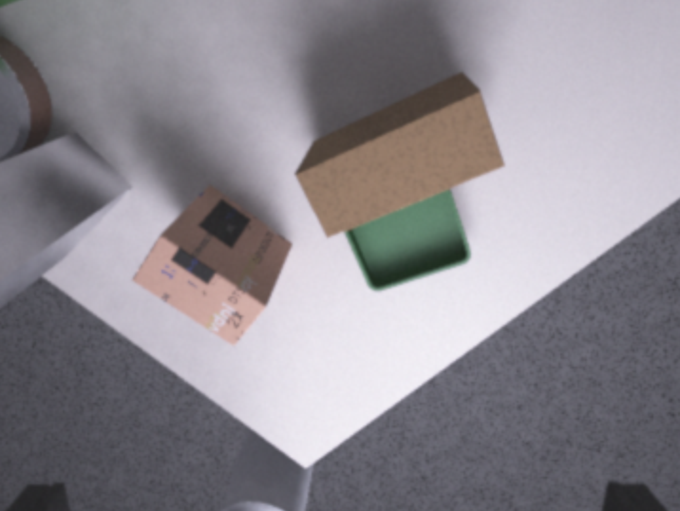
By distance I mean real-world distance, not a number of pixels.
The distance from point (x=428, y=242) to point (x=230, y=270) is 152 millimeters.
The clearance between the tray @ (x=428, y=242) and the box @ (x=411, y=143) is 14 millimeters.
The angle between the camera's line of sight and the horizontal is 65 deg.
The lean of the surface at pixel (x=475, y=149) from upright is 90 deg.
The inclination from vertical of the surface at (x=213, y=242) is 0 deg.
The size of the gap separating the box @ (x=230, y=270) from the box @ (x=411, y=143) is 54 millimeters.
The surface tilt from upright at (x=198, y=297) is 90 deg.
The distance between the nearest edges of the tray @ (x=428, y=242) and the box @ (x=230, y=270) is 45 millimeters.
